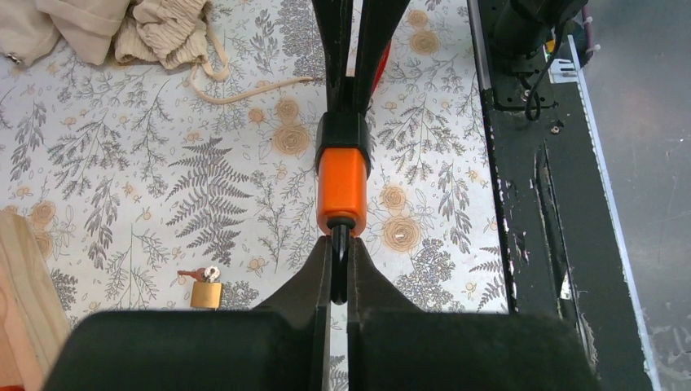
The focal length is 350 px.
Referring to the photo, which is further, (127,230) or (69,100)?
(69,100)

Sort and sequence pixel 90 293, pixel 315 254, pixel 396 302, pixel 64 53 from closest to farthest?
1. pixel 396 302
2. pixel 315 254
3. pixel 90 293
4. pixel 64 53

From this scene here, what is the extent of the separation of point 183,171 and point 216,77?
13.0 centimetres

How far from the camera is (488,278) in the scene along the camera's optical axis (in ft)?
1.223

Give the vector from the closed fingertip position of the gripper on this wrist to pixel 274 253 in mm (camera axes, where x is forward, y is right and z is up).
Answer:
(235, -78, -41)

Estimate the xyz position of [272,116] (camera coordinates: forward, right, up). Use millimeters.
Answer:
(434, -93, 103)

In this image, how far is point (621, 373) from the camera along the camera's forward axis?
13.44 inches

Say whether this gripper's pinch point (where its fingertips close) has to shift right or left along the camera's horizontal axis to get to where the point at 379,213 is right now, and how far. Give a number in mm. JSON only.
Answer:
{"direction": "right", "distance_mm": 38}

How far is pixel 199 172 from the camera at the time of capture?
41.4cm

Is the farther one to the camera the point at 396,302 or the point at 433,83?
the point at 433,83

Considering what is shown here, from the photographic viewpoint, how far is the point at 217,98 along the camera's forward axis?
1.453 ft

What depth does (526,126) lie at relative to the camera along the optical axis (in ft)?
1.385

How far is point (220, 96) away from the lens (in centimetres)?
44.3

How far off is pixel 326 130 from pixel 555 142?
379mm

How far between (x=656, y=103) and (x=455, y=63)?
0.819ft

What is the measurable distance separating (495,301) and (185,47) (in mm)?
473

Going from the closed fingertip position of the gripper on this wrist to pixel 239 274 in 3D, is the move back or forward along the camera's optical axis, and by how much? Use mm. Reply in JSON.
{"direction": "forward", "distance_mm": 229}

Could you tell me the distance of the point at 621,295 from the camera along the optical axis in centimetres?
36.2

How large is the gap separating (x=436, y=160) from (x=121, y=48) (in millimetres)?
419

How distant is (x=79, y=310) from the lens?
37.0 cm

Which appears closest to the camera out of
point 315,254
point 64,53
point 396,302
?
point 396,302

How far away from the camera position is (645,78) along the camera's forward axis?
438 mm

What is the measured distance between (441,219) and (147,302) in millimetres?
331

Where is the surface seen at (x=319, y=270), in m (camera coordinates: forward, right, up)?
(0.104, -0.008, -0.021)

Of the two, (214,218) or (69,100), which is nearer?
(214,218)

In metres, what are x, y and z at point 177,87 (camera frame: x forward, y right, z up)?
(0.448, -0.219, 0.144)

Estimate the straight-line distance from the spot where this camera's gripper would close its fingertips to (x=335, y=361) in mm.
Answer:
249
